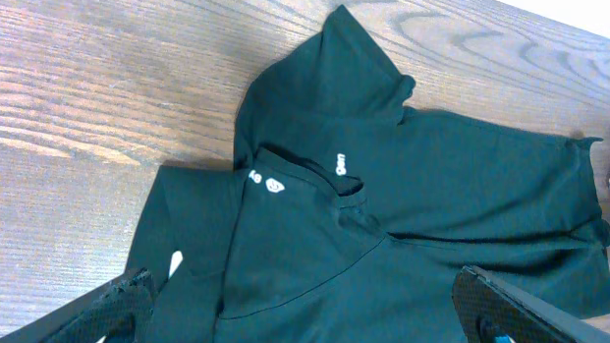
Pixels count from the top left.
(1) Tell me the distance from the viewpoint to the collar at column 305, row 176.
Options: 122.7cm | 34.6cm | 65.2cm | 231.2cm
Solution: 34.6cm
(2) Tell me the distance from the viewpoint to point column 446, row 304.
Options: 65.3cm | 113.1cm | 21.7cm | 37.7cm
Solution: 37.7cm
(3) Tell me the distance from the viewpoint to point column 360, row 28.
Options: 24.3cm | 127.9cm | 73.6cm | 42.3cm
Solution: 42.3cm
(4) Tell me the distance from the viewpoint to point column 267, row 211.
Options: 33.2cm | 50.6cm | 117.5cm | 77.1cm
Solution: 33.2cm
(5) Tell me the distance from the viewpoint to point column 257, row 139.
Options: 65.6cm | 123.8cm | 34.8cm
Solution: 34.8cm
(6) Tell me the distance from the viewpoint to point column 340, row 257.
Options: 34.5cm | 55.3cm | 13.5cm | 21.6cm
Solution: 34.5cm
